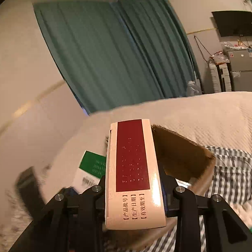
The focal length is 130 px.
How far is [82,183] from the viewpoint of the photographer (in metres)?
0.191

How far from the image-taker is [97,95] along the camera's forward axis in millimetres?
1363

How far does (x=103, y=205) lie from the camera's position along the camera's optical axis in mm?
66

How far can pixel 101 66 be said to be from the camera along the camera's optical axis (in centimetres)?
141.4

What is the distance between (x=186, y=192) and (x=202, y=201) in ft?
0.046

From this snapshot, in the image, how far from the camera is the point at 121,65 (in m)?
1.696

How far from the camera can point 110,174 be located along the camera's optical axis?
0.082 metres

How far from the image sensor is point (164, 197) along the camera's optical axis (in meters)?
0.068

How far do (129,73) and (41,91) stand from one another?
1.344m

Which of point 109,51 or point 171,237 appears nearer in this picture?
point 171,237

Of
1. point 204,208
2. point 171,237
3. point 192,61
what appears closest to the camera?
point 204,208

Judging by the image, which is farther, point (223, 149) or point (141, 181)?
point (223, 149)

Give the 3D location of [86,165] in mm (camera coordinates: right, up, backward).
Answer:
(-69, -67, -199)

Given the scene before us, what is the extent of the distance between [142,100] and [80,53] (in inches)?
48.11

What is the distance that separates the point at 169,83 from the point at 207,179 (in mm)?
2317

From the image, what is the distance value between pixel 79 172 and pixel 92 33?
1.730 m

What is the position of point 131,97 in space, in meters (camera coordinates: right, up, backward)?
(0.072, 0.420, -1.812)

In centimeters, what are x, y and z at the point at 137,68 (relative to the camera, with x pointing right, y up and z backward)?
(17.5, 99.0, -198.6)

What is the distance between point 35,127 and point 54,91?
0.358 m

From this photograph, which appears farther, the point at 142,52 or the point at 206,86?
the point at 142,52

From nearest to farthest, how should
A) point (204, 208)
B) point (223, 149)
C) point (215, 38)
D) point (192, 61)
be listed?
point (204, 208), point (223, 149), point (215, 38), point (192, 61)

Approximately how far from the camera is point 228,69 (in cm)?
114.1

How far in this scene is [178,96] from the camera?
2.272m
